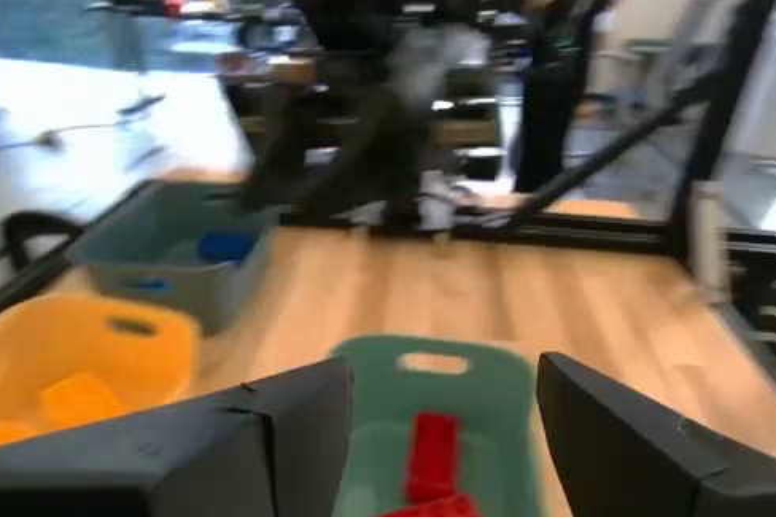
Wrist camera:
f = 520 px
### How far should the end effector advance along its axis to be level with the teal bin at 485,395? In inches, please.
9.1

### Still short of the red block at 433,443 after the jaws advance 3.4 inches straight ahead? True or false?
True

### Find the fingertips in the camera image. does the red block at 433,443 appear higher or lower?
Lower

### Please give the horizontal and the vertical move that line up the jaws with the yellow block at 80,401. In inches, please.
left by 9.6 / down by 5.9

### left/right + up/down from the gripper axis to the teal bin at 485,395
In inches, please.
right by 2.1 / down by 5.8

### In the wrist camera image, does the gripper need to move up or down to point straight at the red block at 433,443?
down

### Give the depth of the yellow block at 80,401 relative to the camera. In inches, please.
14.7

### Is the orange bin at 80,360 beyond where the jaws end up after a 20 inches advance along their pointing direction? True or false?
False

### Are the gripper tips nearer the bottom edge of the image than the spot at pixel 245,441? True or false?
False

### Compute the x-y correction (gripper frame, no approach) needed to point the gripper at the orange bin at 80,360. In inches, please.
left by 10.4 / down by 5.4

